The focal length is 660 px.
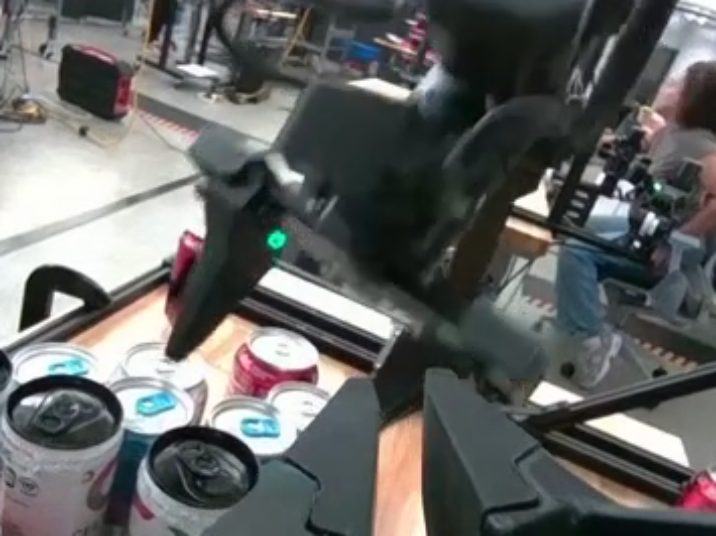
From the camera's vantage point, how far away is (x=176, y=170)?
395.9 centimetres

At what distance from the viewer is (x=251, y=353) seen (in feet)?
1.546

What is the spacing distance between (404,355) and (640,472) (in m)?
0.179

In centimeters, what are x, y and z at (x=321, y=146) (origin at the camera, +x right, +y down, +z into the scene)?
(-1.3, -4.3, 23.3)

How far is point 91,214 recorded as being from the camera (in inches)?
116.89

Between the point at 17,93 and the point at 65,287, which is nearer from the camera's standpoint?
the point at 65,287

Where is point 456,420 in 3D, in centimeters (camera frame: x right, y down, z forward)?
(1.3, 2.1, 9.0)

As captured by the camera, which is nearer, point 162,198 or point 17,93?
point 162,198

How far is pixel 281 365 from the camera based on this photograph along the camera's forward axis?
469mm

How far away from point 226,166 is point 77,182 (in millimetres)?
3445

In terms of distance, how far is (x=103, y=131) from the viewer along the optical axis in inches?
165.64

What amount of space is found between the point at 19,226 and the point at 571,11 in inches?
116.49

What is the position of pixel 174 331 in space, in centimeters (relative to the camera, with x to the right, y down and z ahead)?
(-8.2, 2.8, 28.7)

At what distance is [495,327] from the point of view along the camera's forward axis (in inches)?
9.46

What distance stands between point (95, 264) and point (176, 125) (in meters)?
2.479

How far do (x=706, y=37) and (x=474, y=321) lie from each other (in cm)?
539.4

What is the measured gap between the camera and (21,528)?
291mm

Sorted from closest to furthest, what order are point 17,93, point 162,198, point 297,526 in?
point 297,526, point 162,198, point 17,93

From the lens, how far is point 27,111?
13.068ft

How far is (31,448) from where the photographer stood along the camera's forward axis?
279 millimetres

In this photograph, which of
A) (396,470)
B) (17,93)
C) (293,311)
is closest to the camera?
(396,470)

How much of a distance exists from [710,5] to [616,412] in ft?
16.148

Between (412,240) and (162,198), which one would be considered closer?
(412,240)
